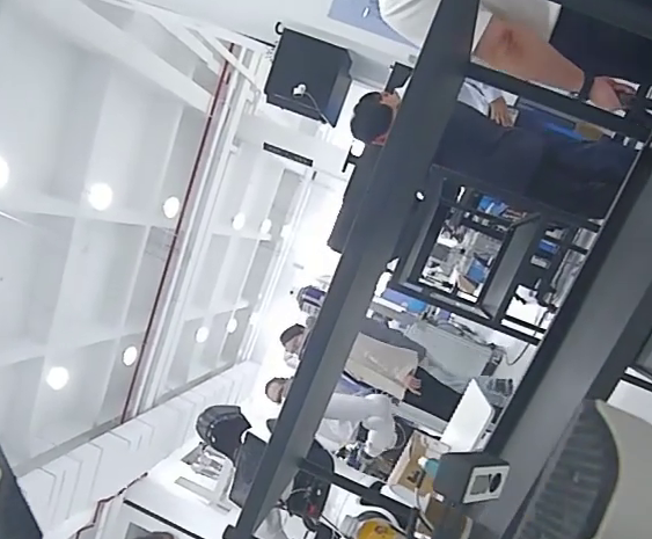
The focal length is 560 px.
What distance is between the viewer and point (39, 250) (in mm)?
4562

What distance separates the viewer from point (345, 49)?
336.3 cm

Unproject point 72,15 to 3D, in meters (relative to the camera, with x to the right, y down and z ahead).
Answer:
(-1.801, -1.765, 4.196)

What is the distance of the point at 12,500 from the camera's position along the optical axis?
92 millimetres

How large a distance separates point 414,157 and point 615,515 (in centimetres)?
74.3

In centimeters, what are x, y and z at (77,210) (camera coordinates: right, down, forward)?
(-208.9, -46.1, 473.8)

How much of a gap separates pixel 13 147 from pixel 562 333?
14.195 ft

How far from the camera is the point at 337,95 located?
3.390 m

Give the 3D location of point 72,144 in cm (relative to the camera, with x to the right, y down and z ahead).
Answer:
(-204.1, -96.8, 462.1)

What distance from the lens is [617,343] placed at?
25.13 inches

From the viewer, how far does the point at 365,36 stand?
10.544ft

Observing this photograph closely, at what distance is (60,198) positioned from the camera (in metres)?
4.641

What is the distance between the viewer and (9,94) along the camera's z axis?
4043 millimetres

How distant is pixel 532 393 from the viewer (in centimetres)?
91.8
